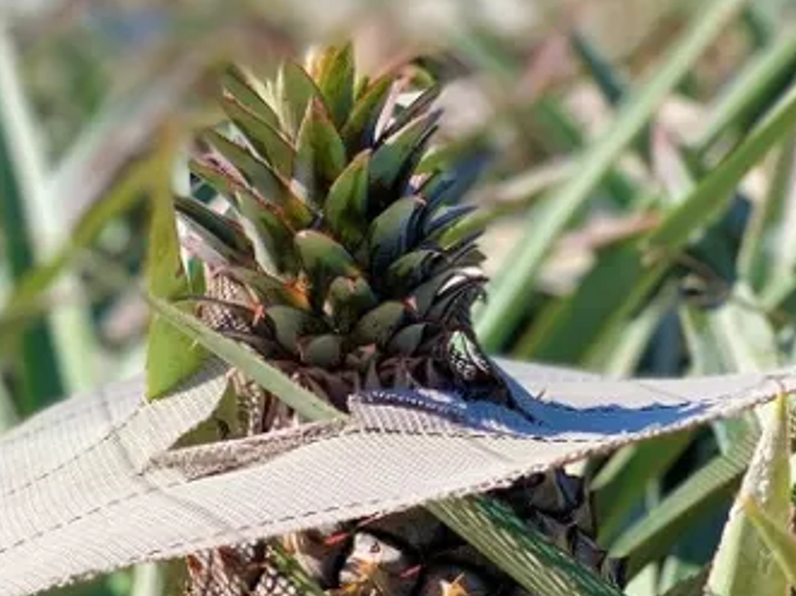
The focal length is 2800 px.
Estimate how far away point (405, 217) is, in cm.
82.5
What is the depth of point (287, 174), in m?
0.842
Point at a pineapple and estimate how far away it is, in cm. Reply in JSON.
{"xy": [405, 582], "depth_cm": 81.9}
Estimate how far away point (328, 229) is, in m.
0.832
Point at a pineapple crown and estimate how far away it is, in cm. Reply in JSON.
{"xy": [337, 229], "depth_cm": 83.2}
